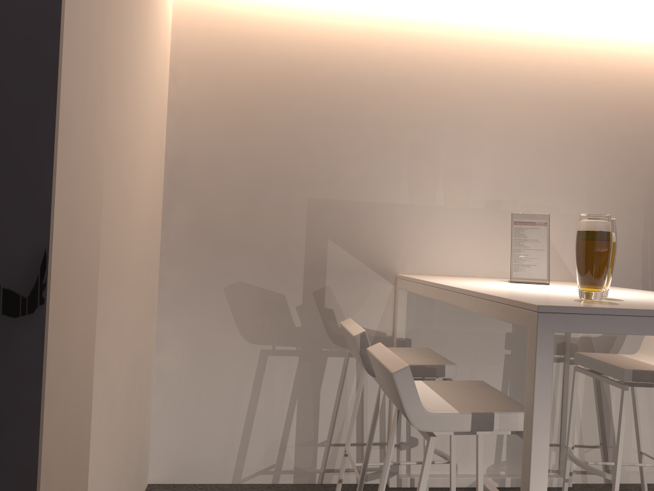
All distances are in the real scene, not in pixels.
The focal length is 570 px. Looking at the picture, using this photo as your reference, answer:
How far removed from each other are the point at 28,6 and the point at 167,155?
4.94 ft

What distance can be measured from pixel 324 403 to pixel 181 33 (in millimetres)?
1995

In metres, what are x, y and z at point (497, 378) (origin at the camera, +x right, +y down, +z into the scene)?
(0.91, 0.71, 3.02)

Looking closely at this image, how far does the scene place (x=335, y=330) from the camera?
115 inches

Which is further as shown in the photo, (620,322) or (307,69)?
(307,69)

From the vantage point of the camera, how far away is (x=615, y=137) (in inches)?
122

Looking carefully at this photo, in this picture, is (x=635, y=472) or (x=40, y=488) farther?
(x=635, y=472)

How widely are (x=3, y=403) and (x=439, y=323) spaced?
7.02 feet

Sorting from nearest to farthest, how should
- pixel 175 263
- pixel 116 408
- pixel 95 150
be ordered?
pixel 95 150, pixel 116 408, pixel 175 263

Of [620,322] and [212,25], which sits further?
[212,25]

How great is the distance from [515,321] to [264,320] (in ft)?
5.06

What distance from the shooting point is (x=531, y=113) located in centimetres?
304

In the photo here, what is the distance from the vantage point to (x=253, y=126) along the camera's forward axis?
2.86m

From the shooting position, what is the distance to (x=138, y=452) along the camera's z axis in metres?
2.51

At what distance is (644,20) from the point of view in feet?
10.2

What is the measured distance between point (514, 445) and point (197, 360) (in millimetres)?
1733

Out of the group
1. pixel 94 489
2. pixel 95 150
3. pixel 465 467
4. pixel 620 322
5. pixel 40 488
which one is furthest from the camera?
pixel 465 467

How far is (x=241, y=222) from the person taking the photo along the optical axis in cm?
285

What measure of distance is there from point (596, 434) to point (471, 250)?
1230 millimetres

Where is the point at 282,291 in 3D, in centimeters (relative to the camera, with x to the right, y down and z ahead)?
(-23, 24, 288)

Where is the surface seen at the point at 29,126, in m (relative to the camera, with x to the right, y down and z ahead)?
(-0.69, -0.28, 1.31)

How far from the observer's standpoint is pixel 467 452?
300 cm

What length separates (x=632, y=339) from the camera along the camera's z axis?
3109 mm
